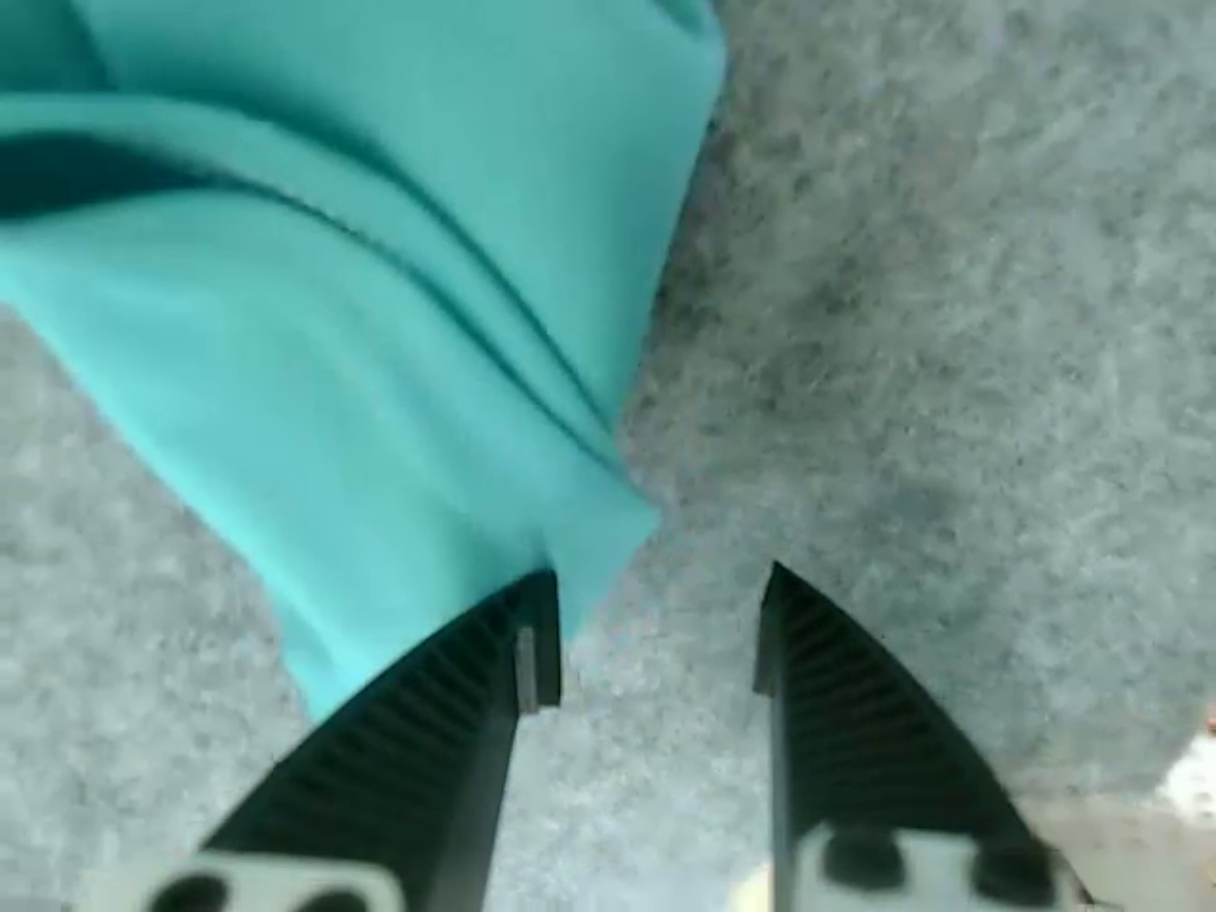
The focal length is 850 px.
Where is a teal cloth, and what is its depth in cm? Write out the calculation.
Position in the image: (363, 323)
Opposite edges: (57, 359), (635, 359)
Span in pixels = 635 - 57 = 578 px
Real span ≈ 9.2 cm
Distance = focal length × real span / span in pixels = 850 × 9.2 / 578 = 13.5 cm
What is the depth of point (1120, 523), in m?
0.175
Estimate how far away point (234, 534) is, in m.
0.154
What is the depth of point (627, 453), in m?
0.159
